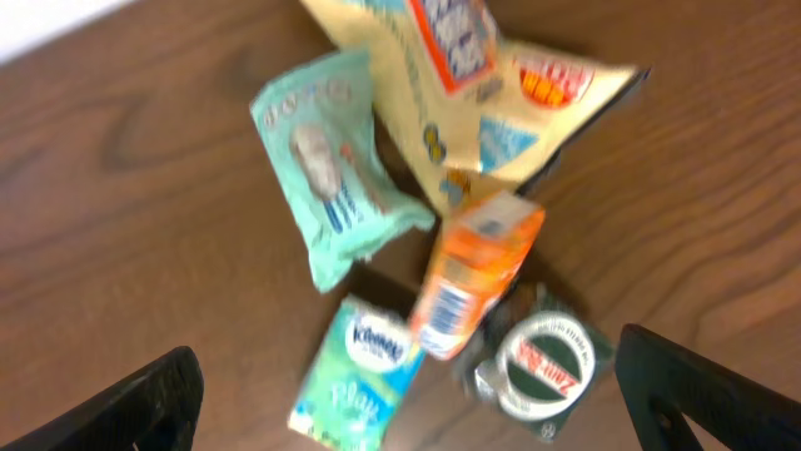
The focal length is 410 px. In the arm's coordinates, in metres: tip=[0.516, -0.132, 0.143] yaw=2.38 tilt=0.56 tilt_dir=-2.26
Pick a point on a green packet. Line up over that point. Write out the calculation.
Green packet: at (368, 361)
Going straight down, the gripper lands at: (407, 317)
Error right in the picture ≈ -0.020 m
Error up in the picture ≈ -0.022 m
Picture right, in the arm's axes = (cos(yaw), sin(yaw)) = (cos(2.38), sin(2.38)) = (-0.724, 0.690)
Picture up, in the arm's axes = (-sin(yaw), cos(yaw)) = (-0.690, -0.724)
Move = error right · picture right + error up · picture up = -0.020 · (-0.724, 0.690) + (-0.022) · (-0.690, -0.724) = (0.030, 0.002) m
Goal = tip + move = (0.516, -0.132) + (0.030, 0.002) = (0.546, -0.130) m
Distance to move = √(0.030² + 0.002²) = 0.030 m
Lined up to begin with (within 0.02 m)? 0.030 ≥ 0.02, so no
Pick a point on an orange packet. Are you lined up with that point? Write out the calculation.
Orange packet: at (488, 237)
Going straight down, the gripper lands at: (407, 317)
Error right in the picture ≈ 0.032 m
Error up in the picture ≈ 0.037 m
Picture right, in the arm's axes = (cos(yaw), sin(yaw)) = (cos(2.38), sin(2.38)) = (-0.724, 0.690)
Picture up, in the arm's axes = (-sin(yaw), cos(yaw)) = (-0.690, -0.724)
Move = error right · picture right + error up · picture up = 0.032 · (-0.724, 0.690) + 0.037 · (-0.690, -0.724) = (-0.049, -0.005) m
Goal = tip + move = (0.516, -0.132) + (-0.049, -0.005) = (0.467, -0.137) m
Distance to move = √((-0.049)² + (-0.005)²) = 0.049 m
Lined up (within 0.02 m)? 0.049 ≥ 0.02, so no
